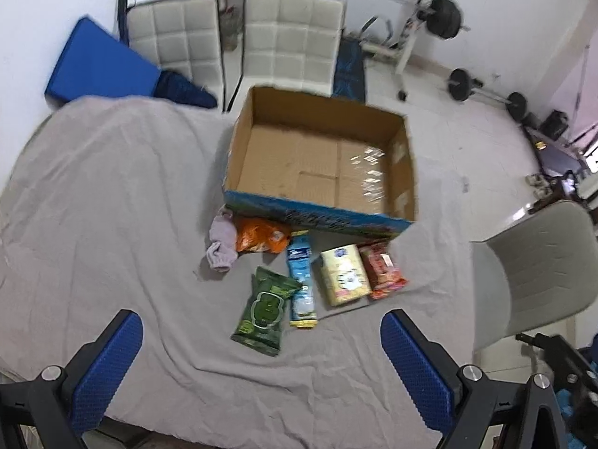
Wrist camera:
- I need the lilac sock at column 222, row 243 at the yellow pack at column 344, row 276. Do I move it left or right in the picture?
- right
- Relative to the photo, should the grey cloth at column 94, row 212 be pushed down or up so it arrives at the green pack at column 265, row 314?
- down
- If the yellow pack at column 344, row 276 were picked up and set down at the grey cloth at column 94, row 212, which way would it have moved across the image: left or right?
- left
- Looking through the camera, how would the green pack at column 265, row 314 have to move, left/right, up/down and forward/back, to end up at the lilac sock at column 222, row 243? In cm, please. A rough figure will do.
- 7 cm left, 11 cm up and 2 cm forward
- Versus the red packet at column 381, row 271, is the green pack at column 265, row 314 further right or further left in the image?
- left
- What horizontal direction, left or right, takes the grey cloth at column 94, row 212 to the light blue packet at column 301, row 277 in this picture?
- right
